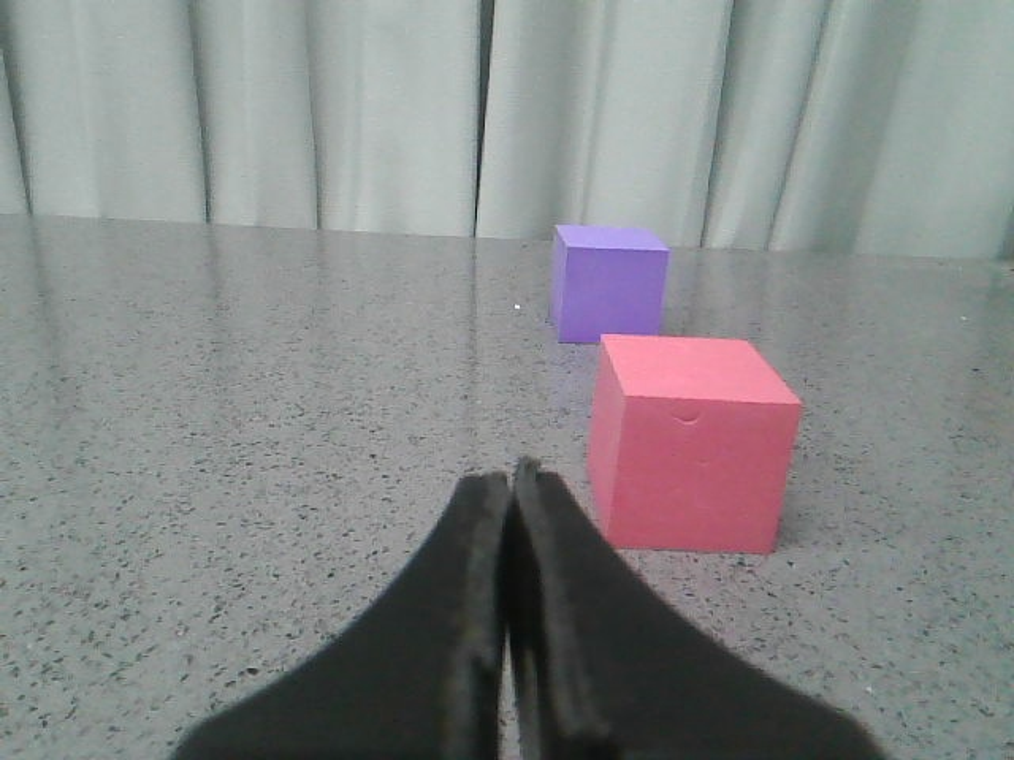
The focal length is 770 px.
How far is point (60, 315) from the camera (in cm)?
46.9
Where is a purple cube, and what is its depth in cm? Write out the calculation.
Pixel: (607, 268)
Opposite edges: (554, 282), (664, 287)
Span in the image = sqrt((664 - 554)**2 + (287 - 282)**2) = 110 px
Real span ~ 6.6 cm
Depth = focal length * real span / span in the image = 770 * 6.6 / 110 = 46.2 cm
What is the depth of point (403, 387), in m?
0.397
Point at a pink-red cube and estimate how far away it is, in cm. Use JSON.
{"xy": [694, 418], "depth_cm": 25.8}
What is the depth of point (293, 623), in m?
0.233
